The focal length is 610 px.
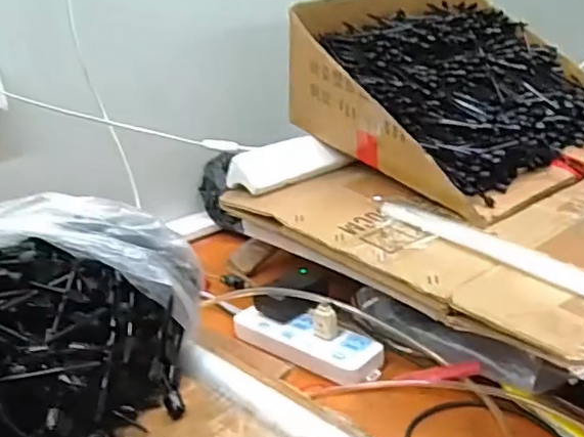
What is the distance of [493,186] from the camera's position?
813mm

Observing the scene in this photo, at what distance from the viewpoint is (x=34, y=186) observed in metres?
0.997

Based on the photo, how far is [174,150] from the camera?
1126 mm

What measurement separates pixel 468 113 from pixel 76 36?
0.588 meters

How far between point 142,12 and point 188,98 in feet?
0.521

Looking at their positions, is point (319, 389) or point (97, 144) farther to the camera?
point (97, 144)

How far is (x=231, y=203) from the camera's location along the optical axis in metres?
0.927

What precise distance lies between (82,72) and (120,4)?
154 millimetres

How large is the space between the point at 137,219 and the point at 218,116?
24.56 inches

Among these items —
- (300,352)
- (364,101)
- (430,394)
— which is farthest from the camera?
(364,101)

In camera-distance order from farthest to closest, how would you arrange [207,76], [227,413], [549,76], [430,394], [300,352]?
[207,76], [549,76], [300,352], [430,394], [227,413]

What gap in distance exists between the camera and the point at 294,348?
75.5 centimetres

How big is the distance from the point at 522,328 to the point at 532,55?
1.988 ft

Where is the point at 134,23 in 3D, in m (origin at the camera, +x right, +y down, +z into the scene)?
(-0.262, -0.325, 1.036)

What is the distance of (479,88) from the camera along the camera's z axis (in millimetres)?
912

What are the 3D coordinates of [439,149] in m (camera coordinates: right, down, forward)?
(0.199, -0.092, 0.829)

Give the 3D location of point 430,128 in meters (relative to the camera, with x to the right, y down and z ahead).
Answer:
(0.193, -0.126, 0.859)

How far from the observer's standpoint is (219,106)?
3.773 feet

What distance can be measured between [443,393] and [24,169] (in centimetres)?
72.5

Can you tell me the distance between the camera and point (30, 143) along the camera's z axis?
0.985 metres

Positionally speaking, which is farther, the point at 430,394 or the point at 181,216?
the point at 181,216

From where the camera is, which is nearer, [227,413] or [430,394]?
[227,413]

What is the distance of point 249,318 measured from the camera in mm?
815
